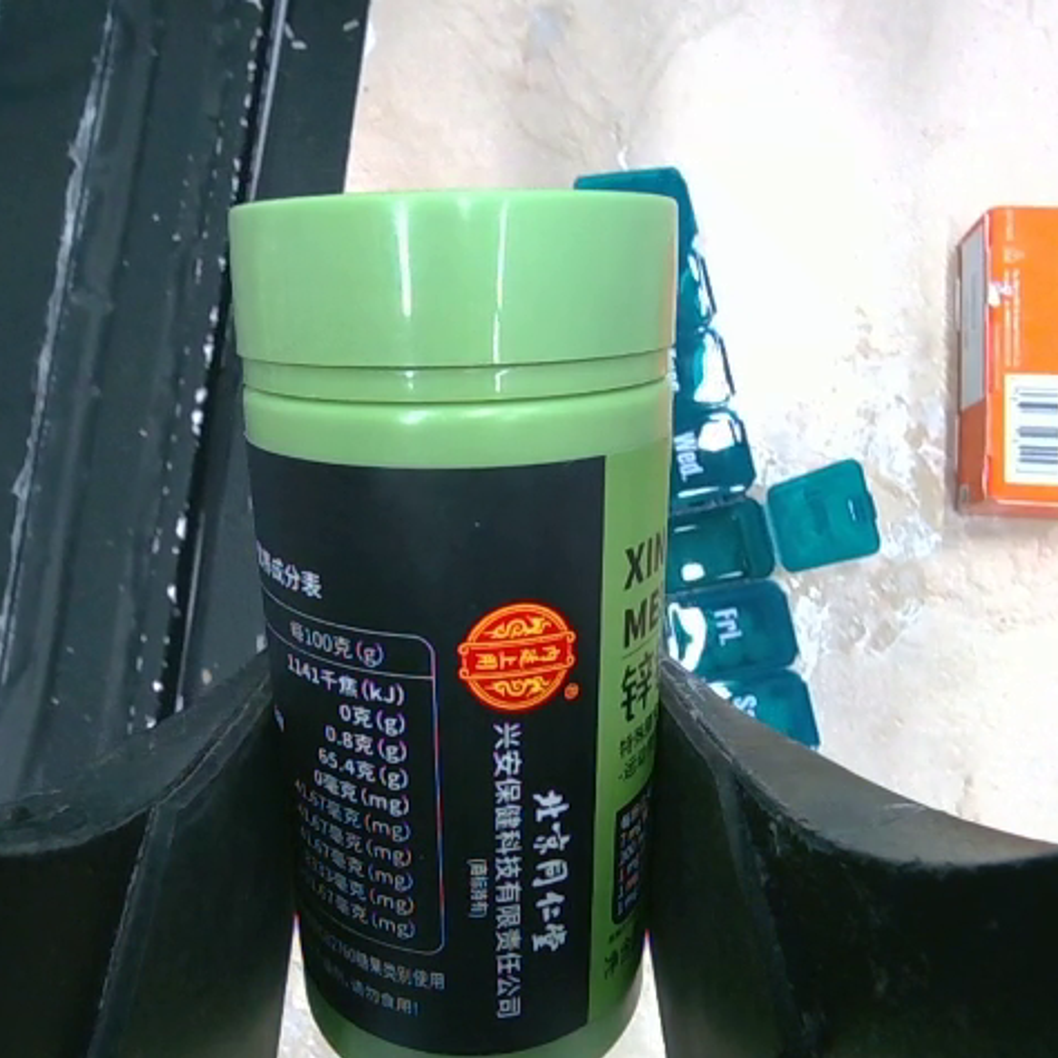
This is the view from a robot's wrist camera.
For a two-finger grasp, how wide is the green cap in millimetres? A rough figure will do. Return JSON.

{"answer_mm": 15}

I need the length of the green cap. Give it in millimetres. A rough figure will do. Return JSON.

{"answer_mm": 45}

